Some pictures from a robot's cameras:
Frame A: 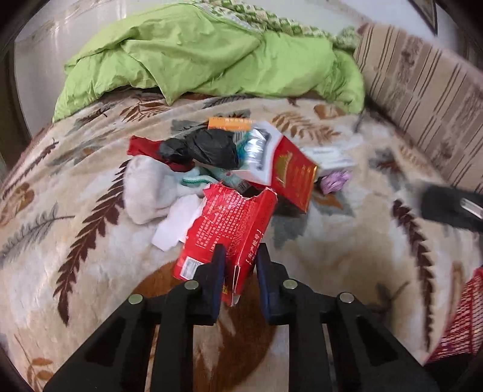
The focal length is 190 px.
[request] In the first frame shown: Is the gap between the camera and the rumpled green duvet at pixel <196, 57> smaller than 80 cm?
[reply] Yep.
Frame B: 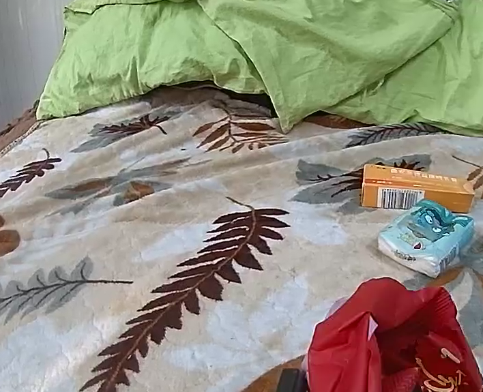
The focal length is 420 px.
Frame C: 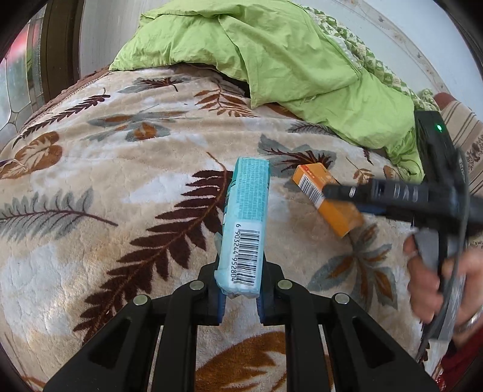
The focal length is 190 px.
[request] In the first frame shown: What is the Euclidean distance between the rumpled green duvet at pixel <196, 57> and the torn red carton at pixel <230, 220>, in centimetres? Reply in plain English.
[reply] A straight line from the rumpled green duvet at pixel <196, 57> to the torn red carton at pixel <230, 220> would be 42.6 cm long.
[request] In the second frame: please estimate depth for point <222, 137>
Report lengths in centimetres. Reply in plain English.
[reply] From the lens, point <222, 137> is about 53.1 cm away.
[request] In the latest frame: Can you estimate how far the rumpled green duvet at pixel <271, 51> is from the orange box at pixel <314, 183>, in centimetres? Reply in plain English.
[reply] distance from the orange box at pixel <314, 183> to the rumpled green duvet at pixel <271, 51> is roughly 29.9 cm
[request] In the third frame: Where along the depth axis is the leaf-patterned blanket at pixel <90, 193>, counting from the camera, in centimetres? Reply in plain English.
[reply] The camera sees the leaf-patterned blanket at pixel <90, 193> at a depth of 13.7 cm.
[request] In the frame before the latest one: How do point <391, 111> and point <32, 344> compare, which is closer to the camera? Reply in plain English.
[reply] Between point <32, 344> and point <391, 111>, the nearer to the camera turns out to be point <32, 344>.
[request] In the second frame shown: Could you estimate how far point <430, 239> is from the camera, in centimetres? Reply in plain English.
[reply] The range from the camera to point <430, 239> is 28.9 cm.
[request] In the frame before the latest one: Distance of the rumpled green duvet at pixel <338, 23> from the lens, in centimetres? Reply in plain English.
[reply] The estimated depth of the rumpled green duvet at pixel <338, 23> from the camera is 55.1 cm.
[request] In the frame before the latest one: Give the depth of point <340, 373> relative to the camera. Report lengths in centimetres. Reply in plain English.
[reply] The estimated depth of point <340, 373> from the camera is 8.5 cm.
